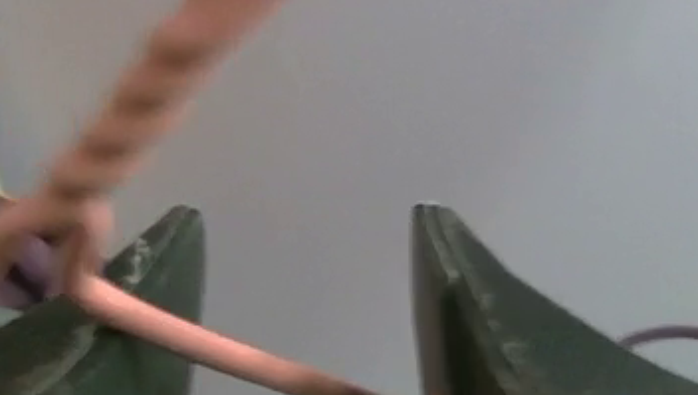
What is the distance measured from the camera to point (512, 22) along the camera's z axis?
2.442ft

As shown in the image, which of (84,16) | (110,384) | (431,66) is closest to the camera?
(110,384)

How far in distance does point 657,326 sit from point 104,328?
26.99 inches

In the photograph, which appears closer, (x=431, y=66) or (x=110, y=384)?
(x=110, y=384)

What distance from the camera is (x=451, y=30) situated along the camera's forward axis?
0.761 meters

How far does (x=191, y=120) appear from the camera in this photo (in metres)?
0.838

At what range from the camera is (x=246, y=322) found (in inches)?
32.78

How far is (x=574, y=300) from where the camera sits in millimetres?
738

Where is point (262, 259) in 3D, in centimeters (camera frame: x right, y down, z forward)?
(-8.2, 5.6, 82.6)

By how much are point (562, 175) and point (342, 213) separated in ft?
0.664

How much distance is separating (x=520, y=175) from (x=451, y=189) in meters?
0.063

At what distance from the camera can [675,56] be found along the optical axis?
27.69 inches

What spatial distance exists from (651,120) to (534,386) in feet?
2.240

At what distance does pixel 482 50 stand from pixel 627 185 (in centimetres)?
16.9

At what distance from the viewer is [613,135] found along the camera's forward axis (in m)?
0.722

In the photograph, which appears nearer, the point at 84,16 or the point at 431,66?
the point at 431,66

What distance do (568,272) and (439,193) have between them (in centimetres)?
13.0

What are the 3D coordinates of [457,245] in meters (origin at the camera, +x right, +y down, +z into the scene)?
(0.016, 0.007, 0.125)

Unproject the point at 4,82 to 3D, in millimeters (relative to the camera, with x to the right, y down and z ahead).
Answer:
(-361, -122, 893)

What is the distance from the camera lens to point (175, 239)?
136 mm

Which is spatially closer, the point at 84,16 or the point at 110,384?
the point at 110,384

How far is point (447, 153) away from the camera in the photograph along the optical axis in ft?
2.518

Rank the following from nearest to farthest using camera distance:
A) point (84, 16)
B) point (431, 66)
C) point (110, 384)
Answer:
point (110, 384) < point (431, 66) < point (84, 16)
